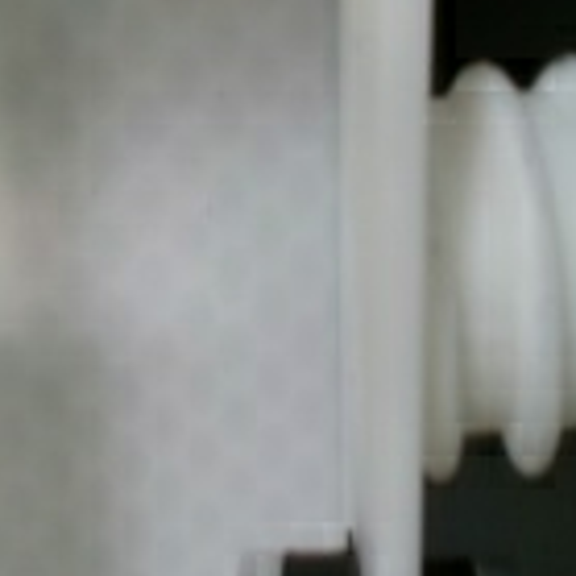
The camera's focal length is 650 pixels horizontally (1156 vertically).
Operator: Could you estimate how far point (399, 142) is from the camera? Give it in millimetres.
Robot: around 55 mm
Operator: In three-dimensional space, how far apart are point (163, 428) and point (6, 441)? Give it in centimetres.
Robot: around 2.4 cm
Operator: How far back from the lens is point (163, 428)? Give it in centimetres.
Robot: around 10.5 cm
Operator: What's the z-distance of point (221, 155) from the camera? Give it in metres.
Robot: around 0.096 m
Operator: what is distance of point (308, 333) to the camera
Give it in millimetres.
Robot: around 102 mm
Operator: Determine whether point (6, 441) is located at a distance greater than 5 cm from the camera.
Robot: yes
